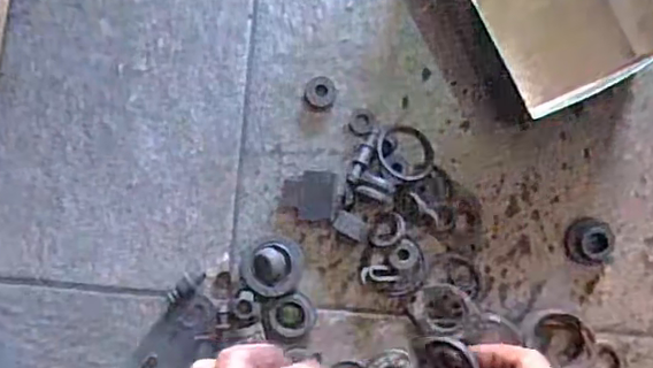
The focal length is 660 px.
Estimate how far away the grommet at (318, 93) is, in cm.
42.6
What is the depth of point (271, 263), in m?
0.42
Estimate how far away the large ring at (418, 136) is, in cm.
42.2
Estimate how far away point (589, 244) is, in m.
0.42
